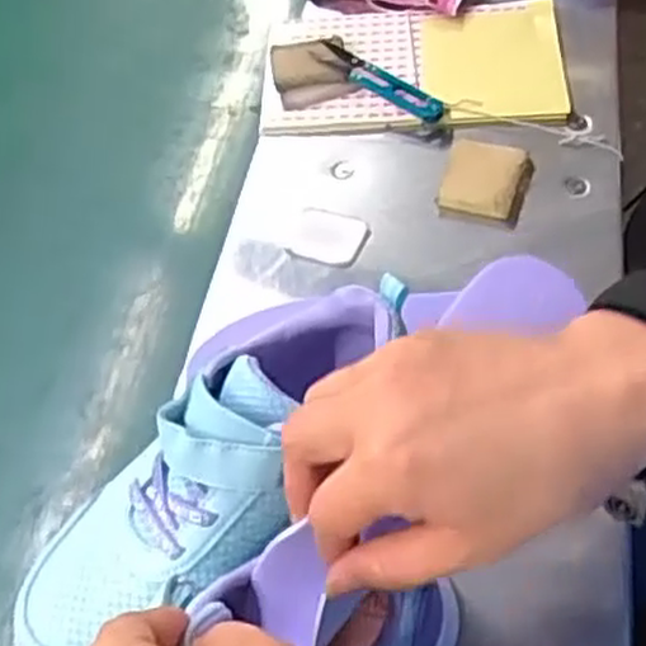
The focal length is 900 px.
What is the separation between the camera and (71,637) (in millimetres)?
389

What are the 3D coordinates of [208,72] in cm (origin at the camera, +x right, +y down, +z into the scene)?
(-8.9, -19.5, 69.4)

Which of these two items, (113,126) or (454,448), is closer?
(454,448)

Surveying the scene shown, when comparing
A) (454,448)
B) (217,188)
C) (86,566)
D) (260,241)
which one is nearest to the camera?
(454,448)

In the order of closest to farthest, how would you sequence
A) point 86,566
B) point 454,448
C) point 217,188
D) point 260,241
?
point 454,448 → point 86,566 → point 260,241 → point 217,188

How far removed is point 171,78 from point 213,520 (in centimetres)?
41.1

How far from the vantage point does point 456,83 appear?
0.60 metres

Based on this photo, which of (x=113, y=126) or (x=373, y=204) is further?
(x=113, y=126)

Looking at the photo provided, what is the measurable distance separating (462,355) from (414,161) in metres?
0.31

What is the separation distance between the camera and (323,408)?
319mm

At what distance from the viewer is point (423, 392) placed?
29.3 centimetres

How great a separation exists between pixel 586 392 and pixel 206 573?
0.620 ft

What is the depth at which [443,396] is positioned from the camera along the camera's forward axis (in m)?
0.29

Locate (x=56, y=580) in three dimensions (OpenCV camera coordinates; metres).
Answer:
(-0.111, 0.108, 0.405)

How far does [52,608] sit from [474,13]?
47.7 centimetres

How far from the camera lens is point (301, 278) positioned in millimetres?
534

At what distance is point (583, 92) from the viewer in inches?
23.18

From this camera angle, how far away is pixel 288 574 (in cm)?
36.8

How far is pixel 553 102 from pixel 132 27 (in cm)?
34.9

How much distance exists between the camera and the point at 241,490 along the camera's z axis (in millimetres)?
389

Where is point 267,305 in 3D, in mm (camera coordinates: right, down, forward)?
(-31, -11, 523)

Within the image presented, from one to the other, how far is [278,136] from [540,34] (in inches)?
8.05
